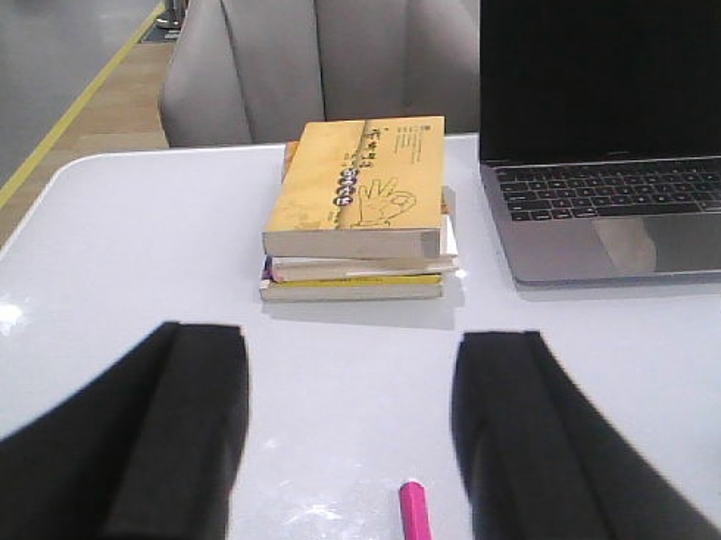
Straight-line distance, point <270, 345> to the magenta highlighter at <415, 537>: 20.7 centimetres.
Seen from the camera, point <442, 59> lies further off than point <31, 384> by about 47.9 centimetres.
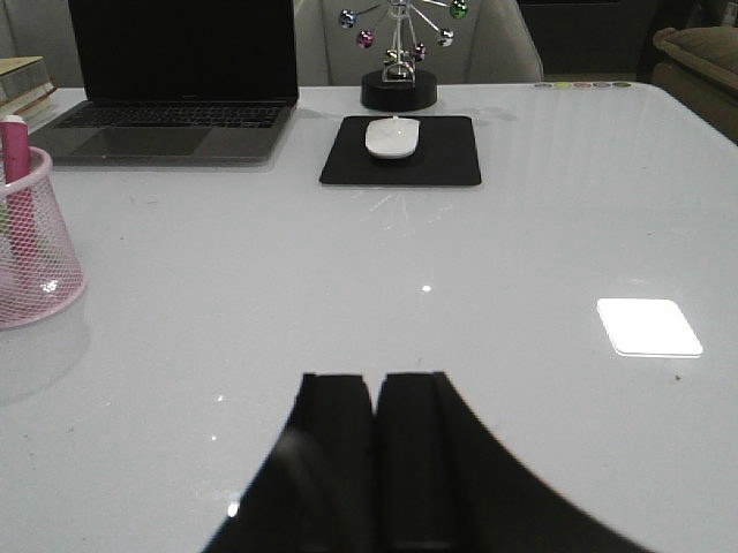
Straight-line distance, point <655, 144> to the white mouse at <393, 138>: 29.3 centimetres.
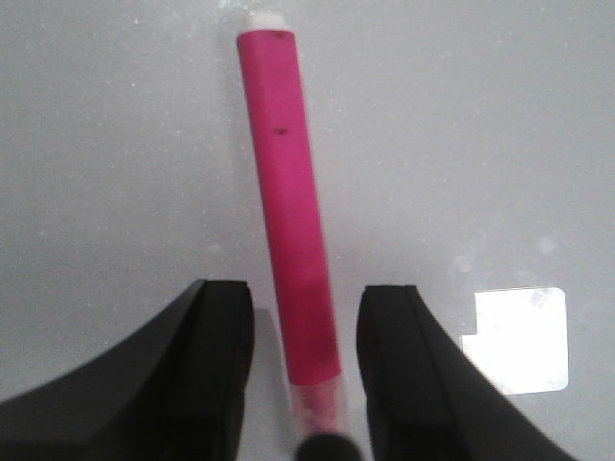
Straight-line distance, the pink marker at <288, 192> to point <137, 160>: 4.5 centimetres.
